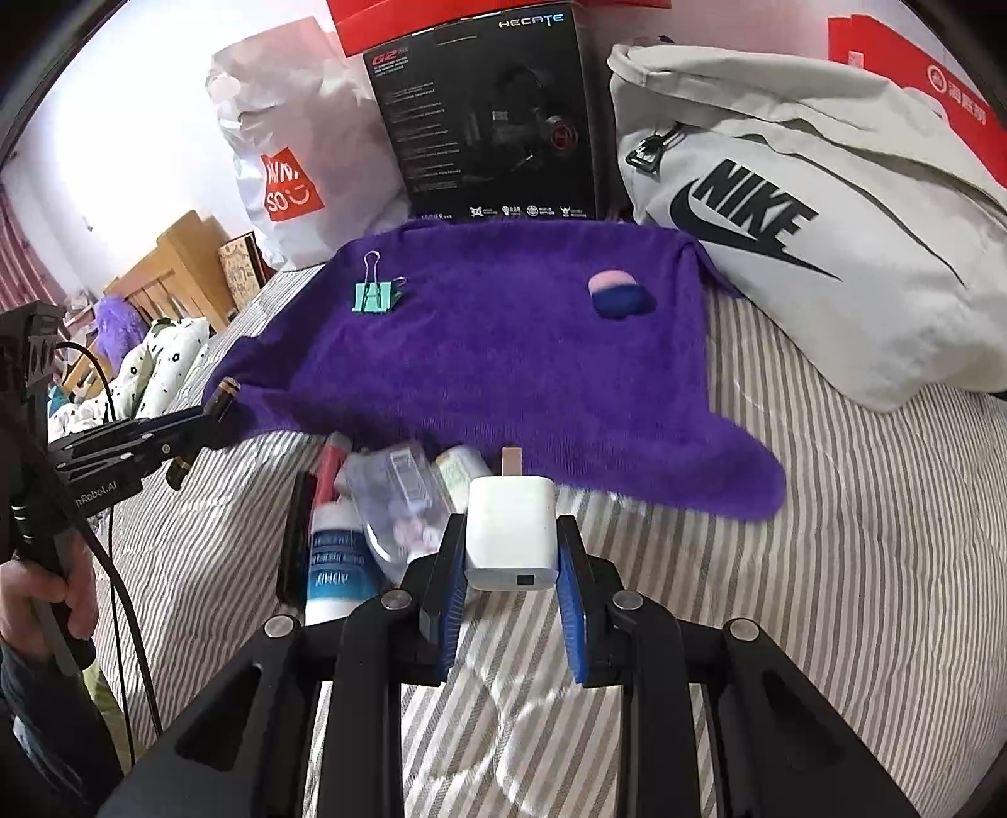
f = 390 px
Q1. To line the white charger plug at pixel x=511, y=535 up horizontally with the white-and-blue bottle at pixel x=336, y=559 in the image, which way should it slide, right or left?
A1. left

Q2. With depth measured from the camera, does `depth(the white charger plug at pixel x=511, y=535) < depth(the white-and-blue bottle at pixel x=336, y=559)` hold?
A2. yes

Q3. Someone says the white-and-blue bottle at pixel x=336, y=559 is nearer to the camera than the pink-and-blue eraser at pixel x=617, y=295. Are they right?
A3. yes

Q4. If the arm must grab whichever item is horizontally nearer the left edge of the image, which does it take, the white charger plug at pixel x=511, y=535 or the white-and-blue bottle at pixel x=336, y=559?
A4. the white-and-blue bottle

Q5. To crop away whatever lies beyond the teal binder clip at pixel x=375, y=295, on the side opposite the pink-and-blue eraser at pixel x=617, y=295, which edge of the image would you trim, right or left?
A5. left

